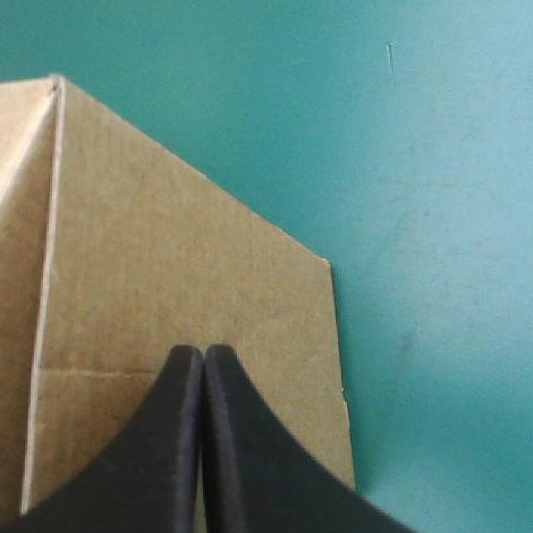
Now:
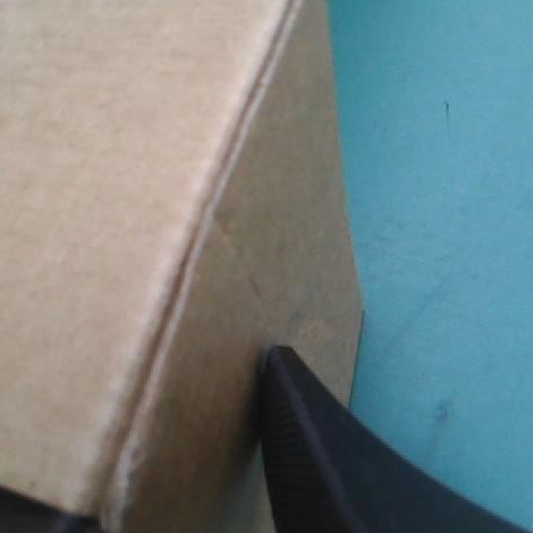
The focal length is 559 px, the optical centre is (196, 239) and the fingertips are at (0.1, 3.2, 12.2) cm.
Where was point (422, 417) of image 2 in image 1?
[389, 349]
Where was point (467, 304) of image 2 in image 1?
[422, 239]
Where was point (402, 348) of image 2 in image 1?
[367, 290]
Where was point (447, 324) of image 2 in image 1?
[405, 262]
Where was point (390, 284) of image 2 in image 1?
[353, 231]
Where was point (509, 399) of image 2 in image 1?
[465, 323]
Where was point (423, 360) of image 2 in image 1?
[387, 298]
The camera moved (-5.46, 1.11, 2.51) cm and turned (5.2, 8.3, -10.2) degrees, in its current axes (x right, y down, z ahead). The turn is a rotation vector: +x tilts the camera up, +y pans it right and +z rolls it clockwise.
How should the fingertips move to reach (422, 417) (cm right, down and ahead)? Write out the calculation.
In image 1: (389, 349)
Lens distortion: small
Without the rotation = (389, 349) rotated by (-5.2, -8.3, 10.2) degrees = (280, 423)
Parallax in x = 280 − 422 = -142 px
Pixels from centre = 280 − 196 = 84 px
Depth = (focal length × move right − pixels from centre × move ahead) / parallax = (559 × (-5.46) − 84 × 2.51) / (-142) = (-3052.14 − 210.84) / (-142) = -3262.98 / (-142) = 23.0 cm
Right of the camera = (x − centre x) × depth / focal length = (422 − 196) × 23.0 / 559 = 9.3 cm
Down from the camera = (y − centre y) × depth / focal length = (417 − 239) × 23.0 / 559 = 7.3 cm
From the fingertips = (right, down, depth) − fingertips = (9.3, 7.3, 23.0) − (0.1, 3.2, 12.2) = (9.2, 4.1, 10.8) cm
If I closed now, would that point be between the fingertips? no
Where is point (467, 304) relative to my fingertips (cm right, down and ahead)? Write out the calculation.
In image 1: (422, 239)
Lens distortion: small
Without the rotation = (422, 239) rotated by (-5.2, -8.3, 10.2) degrees = (326, 320)
Parallax in x = 326 − 467 = -141 px
Pixels from centre = 326 − 196 = 130 px
Depth = (focal length × move right − pixels from centre × move ahead) / parallax = (559 × (-5.46) − 130 × 2.51) / (-141) = (-3052.14 − 326.3) / (-141) = -3378.44 / (-141) = 24.0 cm
Right of the camera = (x − centre x) × depth / focal length = (467 − 196) × 24.0 / 559 = 11.6 cm
Down from the camera = (y − centre y) × depth / focal length = (304 − 239) × 24.0 / 559 = 2.8 cm
From the fingertips = (right, down, depth) − fingertips = (11.6, 2.8, 24.0) − (0.1, 3.2, 12.2) = (11.5, -0.4, 11.8) cm
If I closed now, would that point be between the fingertips? no
